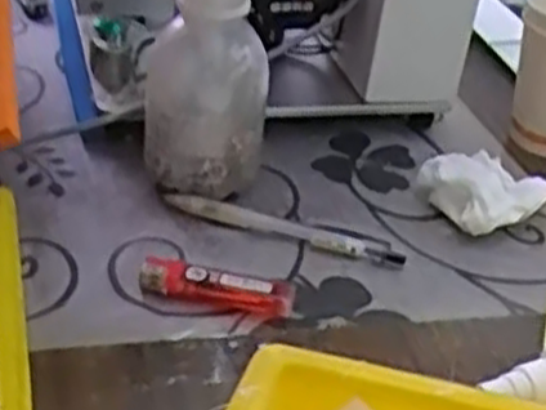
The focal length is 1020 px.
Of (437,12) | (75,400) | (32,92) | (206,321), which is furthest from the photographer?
(32,92)

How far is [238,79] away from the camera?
559 mm

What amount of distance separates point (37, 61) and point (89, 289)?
10.68 inches

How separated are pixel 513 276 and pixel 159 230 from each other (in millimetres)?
199

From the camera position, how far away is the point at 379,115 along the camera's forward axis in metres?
0.686

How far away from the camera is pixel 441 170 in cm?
62.1

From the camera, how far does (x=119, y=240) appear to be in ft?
1.859

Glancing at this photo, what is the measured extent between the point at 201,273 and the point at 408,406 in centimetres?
17.6

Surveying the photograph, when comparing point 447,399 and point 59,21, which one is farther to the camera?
point 59,21

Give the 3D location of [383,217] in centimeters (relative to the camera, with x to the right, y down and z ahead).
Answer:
(6.5, 0.7, 61.2)

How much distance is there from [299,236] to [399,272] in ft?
0.194

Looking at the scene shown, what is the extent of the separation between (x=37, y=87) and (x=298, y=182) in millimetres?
206

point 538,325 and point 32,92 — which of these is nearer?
point 538,325

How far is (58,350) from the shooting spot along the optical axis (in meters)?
0.488

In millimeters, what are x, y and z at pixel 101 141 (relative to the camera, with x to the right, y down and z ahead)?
(-109, -41, 649)

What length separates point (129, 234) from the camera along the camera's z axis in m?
0.569

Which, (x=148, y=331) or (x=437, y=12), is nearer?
(x=148, y=331)

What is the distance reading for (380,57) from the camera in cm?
66.4

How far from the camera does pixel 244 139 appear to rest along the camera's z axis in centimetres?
57.9

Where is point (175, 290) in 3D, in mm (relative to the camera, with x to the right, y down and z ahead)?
(-50, 44, 520)

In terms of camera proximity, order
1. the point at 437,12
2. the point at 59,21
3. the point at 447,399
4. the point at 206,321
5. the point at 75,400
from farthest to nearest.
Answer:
the point at 59,21 → the point at 437,12 → the point at 206,321 → the point at 75,400 → the point at 447,399

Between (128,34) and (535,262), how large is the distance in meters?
0.300

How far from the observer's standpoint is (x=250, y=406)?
0.360 meters
